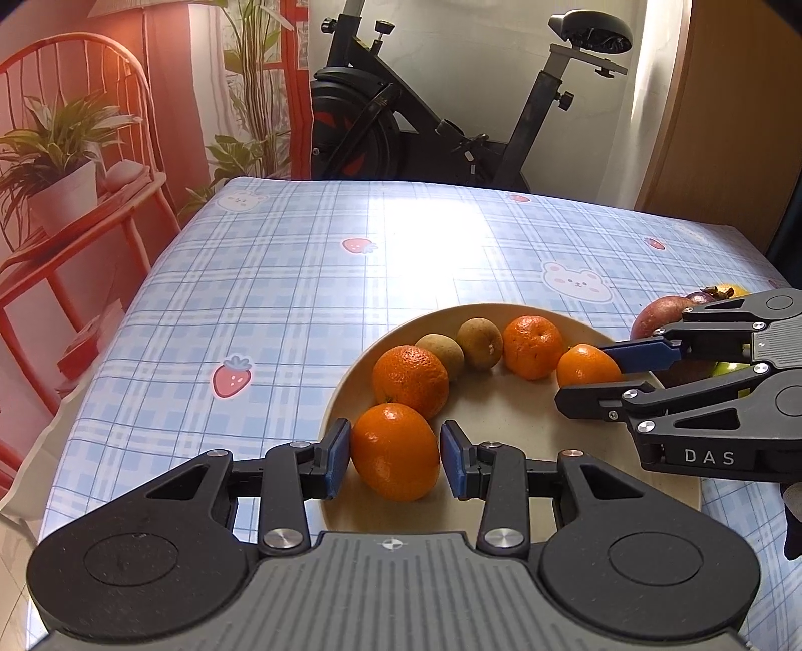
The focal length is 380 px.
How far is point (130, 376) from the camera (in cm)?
20.3
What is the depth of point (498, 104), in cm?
104.2
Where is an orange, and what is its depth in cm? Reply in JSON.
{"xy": [394, 443], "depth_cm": 13.8}
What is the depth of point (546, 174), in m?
1.138
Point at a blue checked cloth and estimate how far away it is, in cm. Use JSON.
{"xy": [288, 276], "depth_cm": 27.8}
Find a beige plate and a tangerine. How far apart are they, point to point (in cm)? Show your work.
Beige plate: pixel (496, 405), depth ≈ 19.7 cm
Tangerine: pixel (533, 340), depth ≈ 19.5 cm
Difference across the image ≈ 4.1 cm
Depth difference = 19.7 - 19.5 = 0.2 cm
Total distance = √(difference across the image² + depth difference²) = √(4.1² + 0.2²) = 4.1 cm
